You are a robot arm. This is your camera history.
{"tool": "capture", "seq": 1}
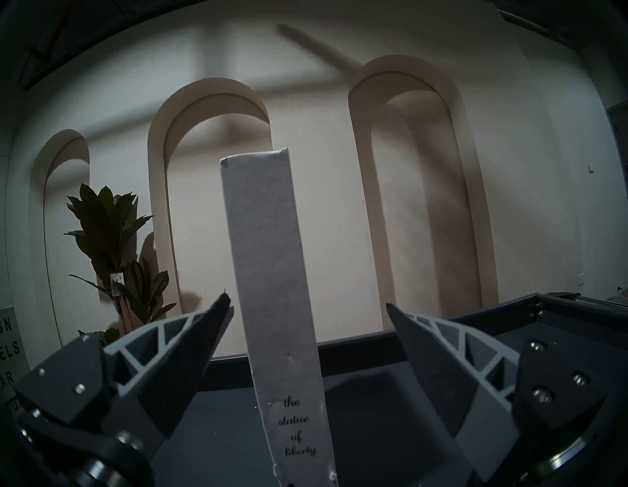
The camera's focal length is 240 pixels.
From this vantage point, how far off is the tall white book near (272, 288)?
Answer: 0.14m
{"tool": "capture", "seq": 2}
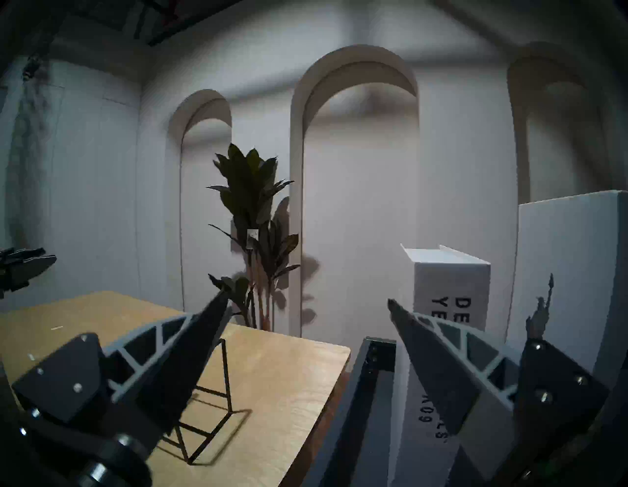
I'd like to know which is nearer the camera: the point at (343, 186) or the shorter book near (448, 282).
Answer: the shorter book near (448, 282)
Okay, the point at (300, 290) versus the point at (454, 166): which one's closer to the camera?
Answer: the point at (454, 166)
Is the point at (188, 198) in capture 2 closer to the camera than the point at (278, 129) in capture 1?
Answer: no
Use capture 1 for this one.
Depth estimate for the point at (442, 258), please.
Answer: 1.58m
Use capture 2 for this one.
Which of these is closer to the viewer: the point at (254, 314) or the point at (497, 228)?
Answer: the point at (497, 228)
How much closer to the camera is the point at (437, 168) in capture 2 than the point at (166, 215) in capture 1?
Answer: 0.33m
